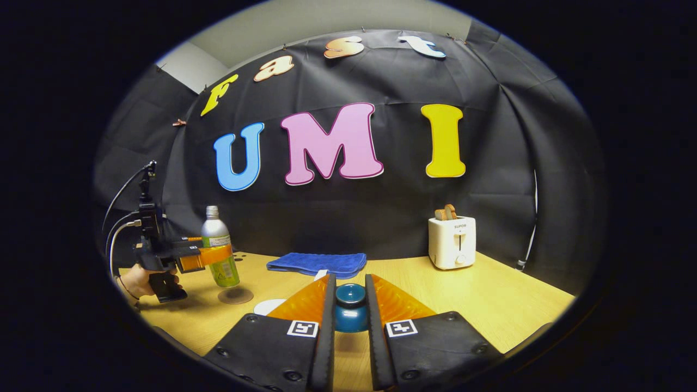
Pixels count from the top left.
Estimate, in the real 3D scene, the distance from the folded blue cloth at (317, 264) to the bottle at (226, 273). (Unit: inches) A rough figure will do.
14 in
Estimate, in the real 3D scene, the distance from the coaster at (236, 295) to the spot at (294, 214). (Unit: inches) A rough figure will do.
16 in
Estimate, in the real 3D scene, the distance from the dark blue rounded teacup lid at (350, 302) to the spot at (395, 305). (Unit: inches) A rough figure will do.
1 in
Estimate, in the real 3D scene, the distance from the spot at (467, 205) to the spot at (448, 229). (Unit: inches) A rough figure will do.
8 in
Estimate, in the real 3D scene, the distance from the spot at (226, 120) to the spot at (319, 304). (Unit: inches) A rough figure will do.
41 in
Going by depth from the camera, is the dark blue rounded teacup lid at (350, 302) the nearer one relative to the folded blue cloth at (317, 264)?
yes
